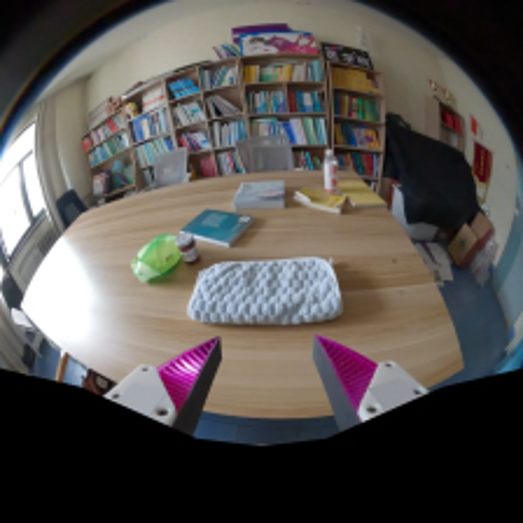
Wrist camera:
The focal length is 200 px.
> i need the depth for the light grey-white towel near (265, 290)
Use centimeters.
about 46.5 cm
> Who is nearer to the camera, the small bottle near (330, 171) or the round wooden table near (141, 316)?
the round wooden table
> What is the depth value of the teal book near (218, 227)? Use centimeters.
about 71.6 cm
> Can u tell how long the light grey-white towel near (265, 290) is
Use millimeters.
about 342 mm
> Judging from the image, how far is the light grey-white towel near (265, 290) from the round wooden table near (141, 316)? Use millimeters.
about 353 mm
